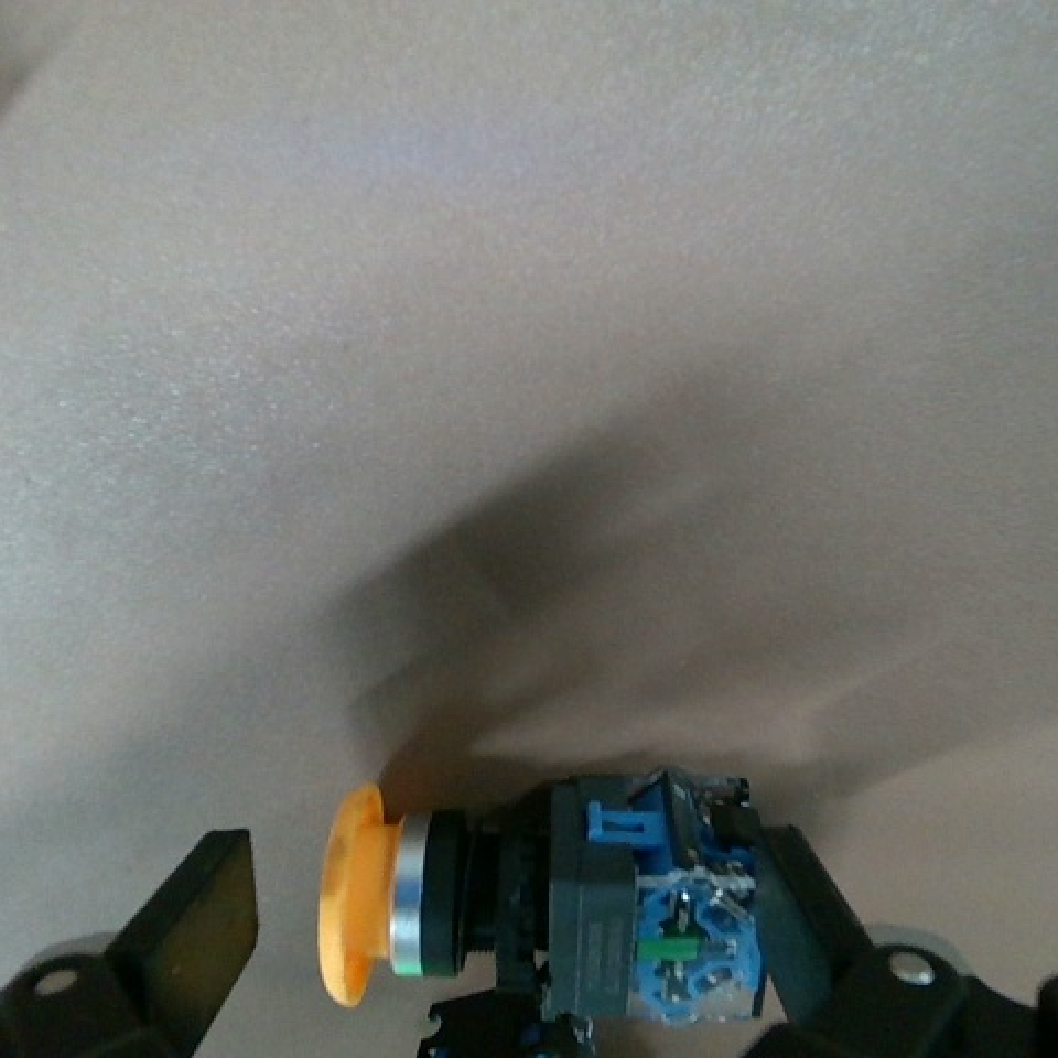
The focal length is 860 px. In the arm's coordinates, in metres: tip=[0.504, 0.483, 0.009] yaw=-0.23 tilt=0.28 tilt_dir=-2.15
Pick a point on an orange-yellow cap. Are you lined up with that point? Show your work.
Orange-yellow cap: pixel (355, 898)
Where the gripper would land: (504, 843)
Error right in the image: about -0.023 m
Error up in the image: about 0.002 m
Image right, in the arm's axes = (cos(yaw), sin(yaw)) = (cos(-0.23), sin(-0.23)) = (0.974, -0.228)
Image up, in the arm's axes = (-sin(yaw), cos(yaw)) = (0.228, 0.974)
Move = error right * image right + error up * image up = -0.023 * (0.974, -0.228) + 0.002 * (0.228, 0.974) = (-0.022, 0.007) m
Goal = tip + move = (0.504, 0.483) + (-0.022, 0.007) = (0.482, 0.490) m
Length of the move = sqrt((-0.022)^2 + 0.007^2) = 0.023 m
Lined up (within 0.02 m)? 0.023 >= 0.02, so no
